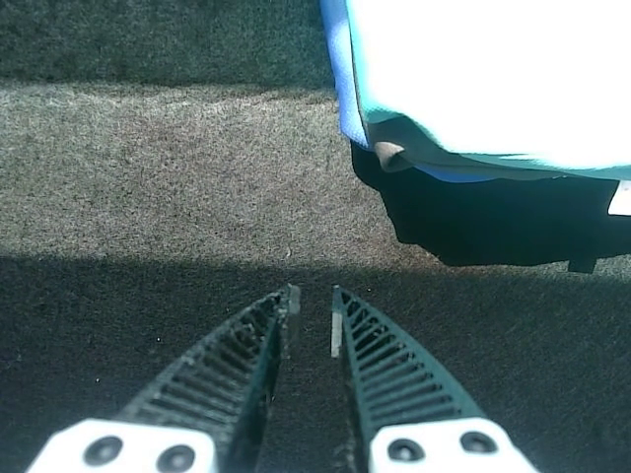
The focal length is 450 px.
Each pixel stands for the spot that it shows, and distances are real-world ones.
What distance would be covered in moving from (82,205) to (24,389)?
0.328 ft

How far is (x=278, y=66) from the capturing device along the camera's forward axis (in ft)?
0.753

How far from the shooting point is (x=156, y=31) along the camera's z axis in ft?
0.742

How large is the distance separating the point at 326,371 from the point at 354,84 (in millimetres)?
148

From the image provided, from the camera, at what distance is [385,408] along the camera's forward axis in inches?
3.42

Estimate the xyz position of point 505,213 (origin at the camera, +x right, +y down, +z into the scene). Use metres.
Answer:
(0.104, -0.010, 0.239)

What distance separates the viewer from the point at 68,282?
0.231 m

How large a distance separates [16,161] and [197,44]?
0.357ft

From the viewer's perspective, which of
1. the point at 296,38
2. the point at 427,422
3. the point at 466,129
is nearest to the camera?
the point at 427,422

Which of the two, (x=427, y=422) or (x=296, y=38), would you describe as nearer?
(x=427, y=422)

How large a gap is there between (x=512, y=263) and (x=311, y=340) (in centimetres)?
11.6

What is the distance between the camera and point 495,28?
152 mm

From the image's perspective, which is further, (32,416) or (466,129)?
(32,416)

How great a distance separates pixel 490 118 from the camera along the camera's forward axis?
5.97 inches

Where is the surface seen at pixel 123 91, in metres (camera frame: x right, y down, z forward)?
(-0.095, -0.071, 0.227)

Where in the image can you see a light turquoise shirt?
(473,69)

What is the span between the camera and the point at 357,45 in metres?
0.160

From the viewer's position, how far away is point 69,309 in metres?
0.231
